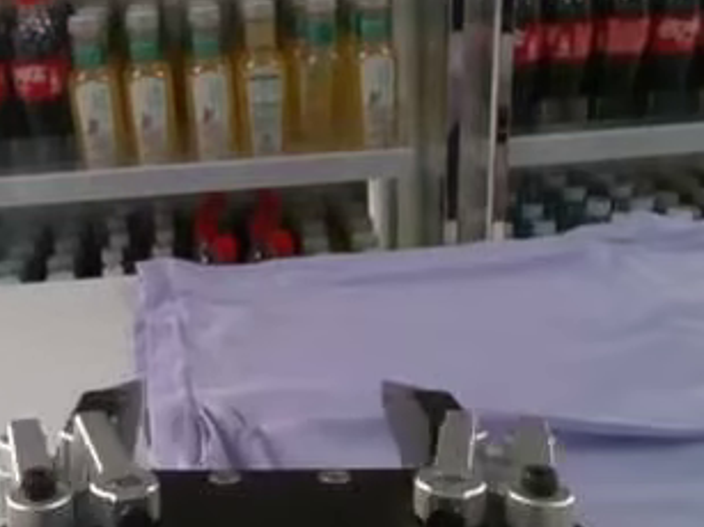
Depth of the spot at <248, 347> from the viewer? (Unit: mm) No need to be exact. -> 366 mm
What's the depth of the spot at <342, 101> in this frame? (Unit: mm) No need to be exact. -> 987 mm
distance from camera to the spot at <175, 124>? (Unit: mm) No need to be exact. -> 950 mm
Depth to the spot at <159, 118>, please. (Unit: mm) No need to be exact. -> 927 mm
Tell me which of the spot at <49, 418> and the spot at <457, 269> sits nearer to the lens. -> The spot at <49, 418>
